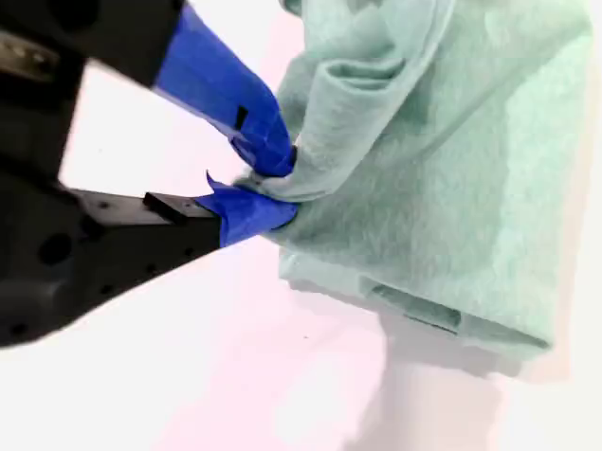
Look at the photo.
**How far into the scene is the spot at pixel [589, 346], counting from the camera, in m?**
About 0.106 m.

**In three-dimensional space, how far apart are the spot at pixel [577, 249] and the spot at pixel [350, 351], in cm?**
It comes to 8.9 cm.

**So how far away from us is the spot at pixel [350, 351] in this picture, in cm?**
15.4 cm, roughly.

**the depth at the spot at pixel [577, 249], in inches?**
The depth is 4.4 in.

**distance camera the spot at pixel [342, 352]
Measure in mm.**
Roughly 156 mm.

